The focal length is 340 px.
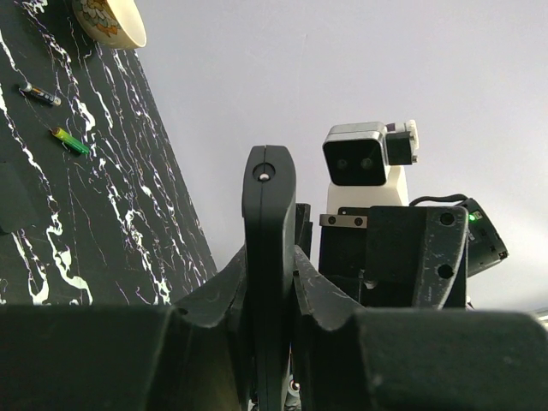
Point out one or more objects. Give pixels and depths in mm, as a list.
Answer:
- remote [270,247]: 80 mm

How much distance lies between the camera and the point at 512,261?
2.537 feet

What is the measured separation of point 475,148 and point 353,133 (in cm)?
62.7

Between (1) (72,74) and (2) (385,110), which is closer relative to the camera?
(1) (72,74)

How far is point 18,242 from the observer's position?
273 millimetres

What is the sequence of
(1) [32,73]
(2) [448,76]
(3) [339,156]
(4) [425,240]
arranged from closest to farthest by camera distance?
(4) [425,240]
(3) [339,156]
(1) [32,73]
(2) [448,76]

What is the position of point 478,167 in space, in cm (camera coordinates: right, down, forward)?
(44.9, -9.1, 73.2)

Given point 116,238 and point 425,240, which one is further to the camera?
point 116,238

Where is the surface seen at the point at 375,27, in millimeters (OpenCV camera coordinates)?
(207, -374, 684)

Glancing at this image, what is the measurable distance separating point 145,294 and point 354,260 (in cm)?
30.7

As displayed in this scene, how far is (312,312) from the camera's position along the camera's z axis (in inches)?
2.95

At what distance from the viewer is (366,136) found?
22.4 centimetres

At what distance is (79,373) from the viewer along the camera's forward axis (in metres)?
0.030

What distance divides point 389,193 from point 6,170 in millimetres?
313

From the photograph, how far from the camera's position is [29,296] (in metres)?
0.268

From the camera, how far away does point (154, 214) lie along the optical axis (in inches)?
20.68

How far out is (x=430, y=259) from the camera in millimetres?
186

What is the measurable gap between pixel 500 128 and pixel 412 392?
850mm
